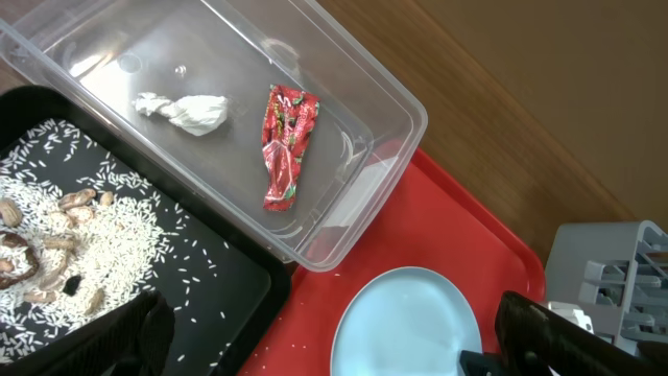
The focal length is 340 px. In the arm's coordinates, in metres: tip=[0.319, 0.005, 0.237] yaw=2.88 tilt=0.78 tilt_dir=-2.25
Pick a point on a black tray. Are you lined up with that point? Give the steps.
Black tray: pixel (246, 292)
Where the gripper would land if lowered vertically: (234, 282)
Error right in the image ≈ 0.011 m
Error up in the image ≈ -0.010 m
Image right, in the arm's axes = (cos(yaw), sin(yaw)) = (cos(2.88), sin(2.88)) = (-0.966, 0.259)
Image up, in the arm's axes = (-sin(yaw), cos(yaw)) = (-0.259, -0.966)
Move = error right * image right + error up * image up = 0.011 * (-0.966, 0.259) + (-0.010) * (-0.259, -0.966) = (-0.008, 0.013) m
Target = tip + move = (0.319, 0.005) + (-0.008, 0.013) = (0.311, 0.018) m
Distance to move = sqrt((-0.008)^2 + 0.013^2) = 0.015 m
Lined up (within 0.02 m)? 0.015 < 0.02, so yes
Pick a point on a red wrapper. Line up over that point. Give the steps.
Red wrapper: pixel (293, 106)
Where the gripper would land if lowered vertically: (234, 282)
Error right in the image ≈ 0.044 m
Error up in the image ≈ 0.183 m
Image right, in the arm's axes = (cos(yaw), sin(yaw)) = (cos(2.88), sin(2.88)) = (-0.966, 0.259)
Image up, in the arm's axes = (-sin(yaw), cos(yaw)) = (-0.259, -0.966)
Move = error right * image right + error up * image up = 0.044 * (-0.966, 0.259) + 0.183 * (-0.259, -0.966) = (-0.090, -0.165) m
Target = tip + move = (0.319, 0.005) + (-0.090, -0.165) = (0.229, -0.160) m
Distance to move = sqrt((-0.090)^2 + (-0.165)^2) = 0.188 m
Lined up already (within 0.02 m)? 0.188 >= 0.02, so no
